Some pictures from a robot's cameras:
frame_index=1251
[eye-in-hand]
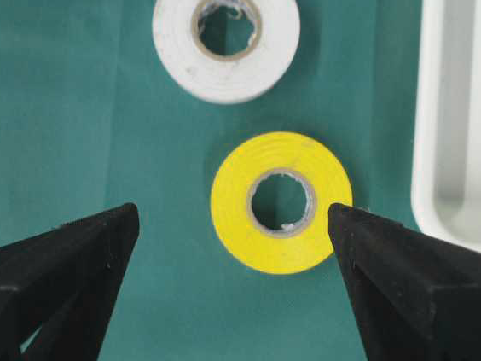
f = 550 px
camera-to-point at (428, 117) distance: 25.7 centimetres
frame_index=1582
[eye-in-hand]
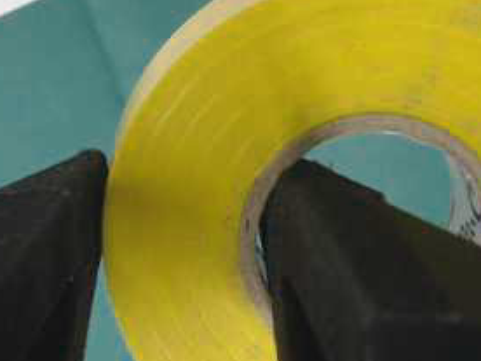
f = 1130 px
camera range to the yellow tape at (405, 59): 13.4 centimetres
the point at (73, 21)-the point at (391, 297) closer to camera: The point at (391, 297)
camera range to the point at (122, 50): 34.0 centimetres
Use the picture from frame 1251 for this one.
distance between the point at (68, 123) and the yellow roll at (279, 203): 11.9 centimetres
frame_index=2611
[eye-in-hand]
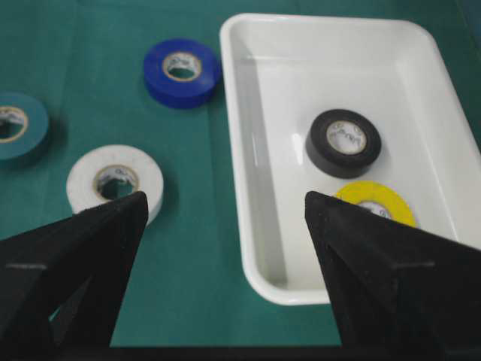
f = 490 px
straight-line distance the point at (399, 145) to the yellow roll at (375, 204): 9.1 centimetres
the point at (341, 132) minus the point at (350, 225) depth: 34.0 centimetres
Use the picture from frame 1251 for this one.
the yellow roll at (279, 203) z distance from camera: 29.7 centimetres
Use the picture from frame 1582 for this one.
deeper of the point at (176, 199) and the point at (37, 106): The point at (37, 106)
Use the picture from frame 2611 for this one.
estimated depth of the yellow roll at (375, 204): 41.0 centimetres
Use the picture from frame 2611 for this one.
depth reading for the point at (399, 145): 47.1 centimetres
